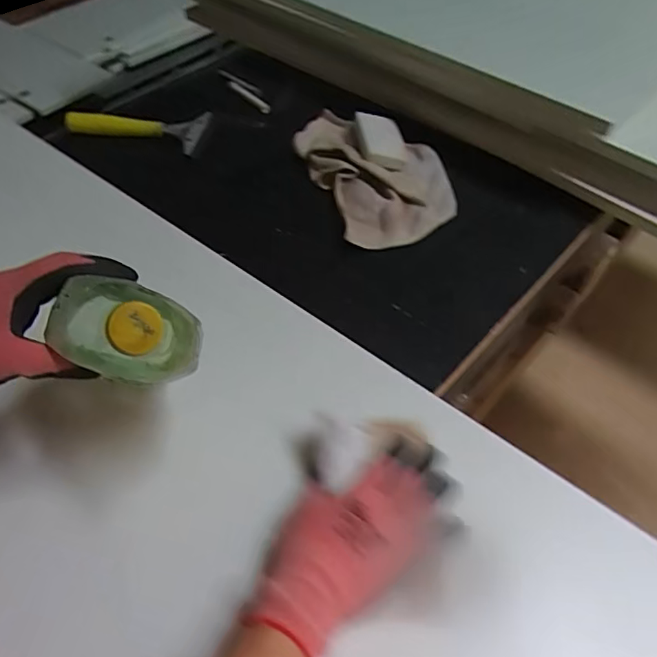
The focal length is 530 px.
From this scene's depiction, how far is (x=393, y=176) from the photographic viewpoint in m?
0.741

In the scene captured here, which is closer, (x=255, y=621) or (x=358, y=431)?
(x=255, y=621)

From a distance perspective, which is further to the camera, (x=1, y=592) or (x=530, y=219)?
(x=530, y=219)

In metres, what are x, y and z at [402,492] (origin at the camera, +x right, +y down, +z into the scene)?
(0.060, 0.132, 0.429)

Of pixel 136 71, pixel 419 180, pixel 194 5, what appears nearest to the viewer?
pixel 419 180

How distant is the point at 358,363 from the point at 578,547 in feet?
0.799

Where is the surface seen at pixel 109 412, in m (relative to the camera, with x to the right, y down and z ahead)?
(-0.210, 0.081, 0.510)

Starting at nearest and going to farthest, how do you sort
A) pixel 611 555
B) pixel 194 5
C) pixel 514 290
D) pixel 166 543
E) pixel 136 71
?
pixel 611 555 → pixel 166 543 → pixel 514 290 → pixel 194 5 → pixel 136 71

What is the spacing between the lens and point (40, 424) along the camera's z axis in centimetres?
50.1

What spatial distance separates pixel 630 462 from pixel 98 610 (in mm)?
1289

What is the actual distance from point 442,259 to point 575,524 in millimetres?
352

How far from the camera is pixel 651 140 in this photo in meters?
0.799

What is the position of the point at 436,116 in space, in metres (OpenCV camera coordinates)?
(0.161, -0.316, 0.796)

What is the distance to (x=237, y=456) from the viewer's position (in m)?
0.488

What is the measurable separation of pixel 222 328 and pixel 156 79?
1.324 m

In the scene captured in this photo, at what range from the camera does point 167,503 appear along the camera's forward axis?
473 mm

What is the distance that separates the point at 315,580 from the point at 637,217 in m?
0.589

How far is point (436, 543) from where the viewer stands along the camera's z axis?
16.05 inches

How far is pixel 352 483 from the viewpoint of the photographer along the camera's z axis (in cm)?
41.8

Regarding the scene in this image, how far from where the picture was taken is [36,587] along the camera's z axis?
1.424ft

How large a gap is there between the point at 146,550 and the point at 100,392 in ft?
0.510

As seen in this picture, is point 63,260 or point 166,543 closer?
point 63,260

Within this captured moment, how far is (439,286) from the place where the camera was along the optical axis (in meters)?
0.663
